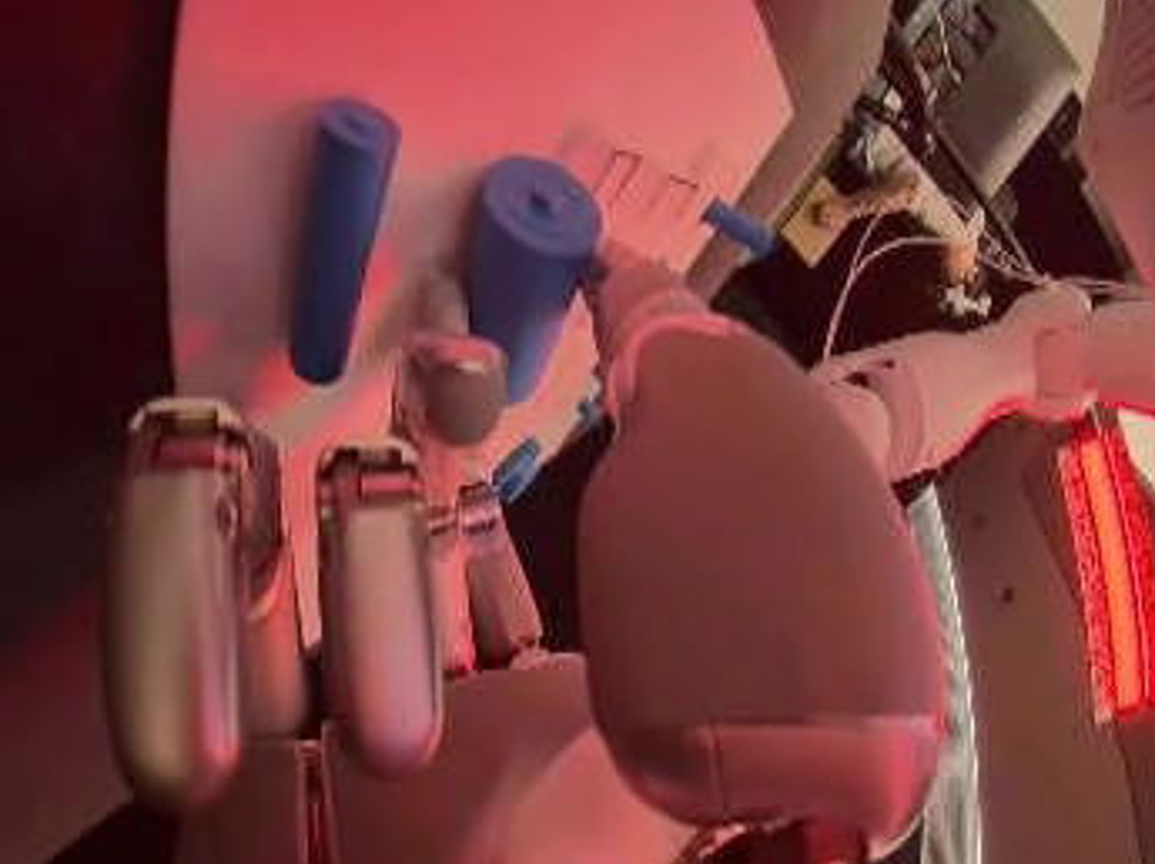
length (the longer blue peg): 2 inches
lens-to-longer blue peg distance: 3 inches
